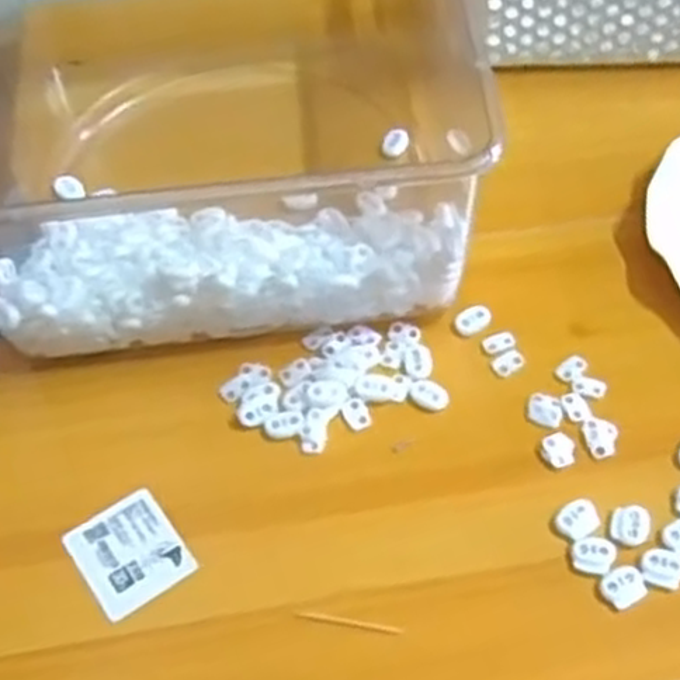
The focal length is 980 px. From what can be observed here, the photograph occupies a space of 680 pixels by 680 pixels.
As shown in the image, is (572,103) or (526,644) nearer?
(526,644)

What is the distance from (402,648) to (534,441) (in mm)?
132

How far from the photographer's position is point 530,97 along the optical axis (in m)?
0.703

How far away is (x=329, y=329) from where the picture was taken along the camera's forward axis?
0.587m

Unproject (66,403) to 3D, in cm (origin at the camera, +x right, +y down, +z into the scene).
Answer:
(-15.1, 3.7, 57.6)

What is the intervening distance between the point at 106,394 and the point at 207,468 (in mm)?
80

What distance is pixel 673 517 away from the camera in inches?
19.20

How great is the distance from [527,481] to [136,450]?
0.214m

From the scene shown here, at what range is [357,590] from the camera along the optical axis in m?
0.496

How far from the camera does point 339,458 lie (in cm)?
53.7

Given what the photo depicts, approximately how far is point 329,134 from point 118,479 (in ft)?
0.925

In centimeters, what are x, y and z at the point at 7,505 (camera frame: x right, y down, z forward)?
(-17.3, 8.8, 54.1)

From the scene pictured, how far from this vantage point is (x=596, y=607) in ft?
1.538

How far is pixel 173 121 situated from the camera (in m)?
0.700

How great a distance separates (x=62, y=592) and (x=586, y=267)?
1.140 feet

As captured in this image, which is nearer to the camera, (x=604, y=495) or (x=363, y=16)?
(x=604, y=495)

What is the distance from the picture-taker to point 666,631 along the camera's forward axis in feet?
1.497

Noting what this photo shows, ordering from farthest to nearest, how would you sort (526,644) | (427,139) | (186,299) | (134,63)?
(134,63)
(427,139)
(186,299)
(526,644)

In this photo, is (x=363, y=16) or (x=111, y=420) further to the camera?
(x=363, y=16)

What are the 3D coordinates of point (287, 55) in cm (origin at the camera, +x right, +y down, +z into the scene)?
(-3.5, -20.5, 74.5)

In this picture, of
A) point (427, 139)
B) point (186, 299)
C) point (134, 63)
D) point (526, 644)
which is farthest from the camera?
point (134, 63)

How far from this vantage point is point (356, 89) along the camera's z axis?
707 mm

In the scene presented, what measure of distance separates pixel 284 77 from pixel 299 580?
0.379 meters
